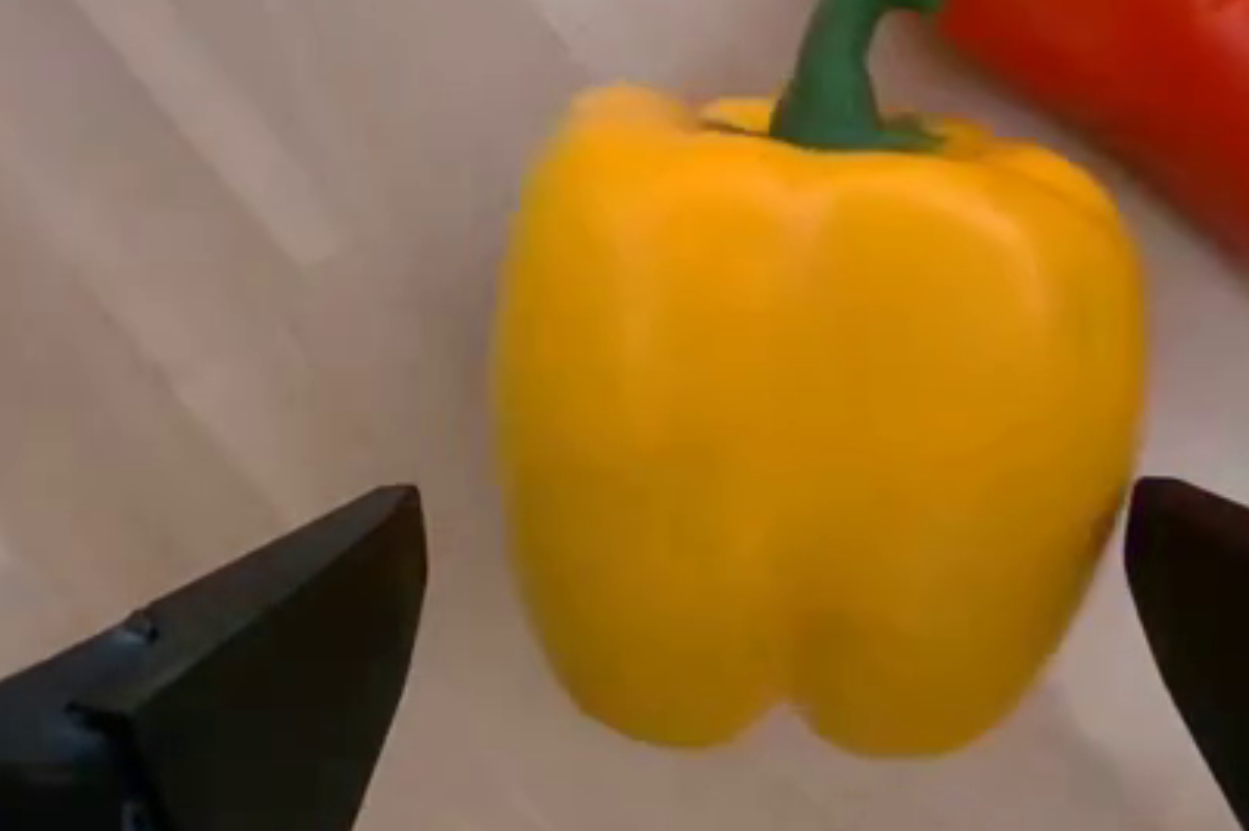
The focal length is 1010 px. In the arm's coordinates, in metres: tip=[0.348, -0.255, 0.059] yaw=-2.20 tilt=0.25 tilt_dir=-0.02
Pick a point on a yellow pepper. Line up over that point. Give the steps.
Yellow pepper: at (817, 415)
Where the gripper would land: (764, 552)
Offset right in the image ≈ 0.005 m
Offset up in the image ≈ 0.017 m
Image right, in the arm's axes = (cos(yaw), sin(yaw)) = (cos(-2.20), sin(-2.20)) = (-0.589, -0.808)
Image up, in the arm's axes = (-sin(yaw), cos(yaw)) = (0.808, -0.589)
Move = offset right × image right + offset up × image up = 0.005 × (-0.589, -0.808) + 0.017 × (0.808, -0.589) = (0.011, -0.014) m
Target = tip + move = (0.348, -0.255) + (0.011, -0.014) = (0.359, -0.269) m
Distance to move = √(0.011² + (-0.014)²) = 0.018 m
Lined up before the move (within 0.02 m)? 0.018 < 0.02, so yes
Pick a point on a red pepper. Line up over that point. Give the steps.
Red pepper: at (1231, 98)
Where the gripper would land: (764, 552)
Offset right in the image ≈ 0.053 m
Offset up in the image ≈ 0.050 m
Image right, in the arm's axes = (cos(yaw), sin(yaw)) = (cos(-2.20), sin(-2.20)) = (-0.589, -0.808)
Image up, in the arm's axes = (-sin(yaw), cos(yaw)) = (0.808, -0.589)
Move = offset right × image right + offset up × image up = 0.053 × (-0.589, -0.808) + 0.050 × (0.808, -0.589) = (0.009, -0.072) m
Target = tip + move = (0.348, -0.255) + (0.009, -0.072) = (0.357, -0.327) m
Distance to move = √(0.009² + (-0.072)²) = 0.073 m
Lined up before the move (within 0.02 m)? 0.073 ≥ 0.02, so no
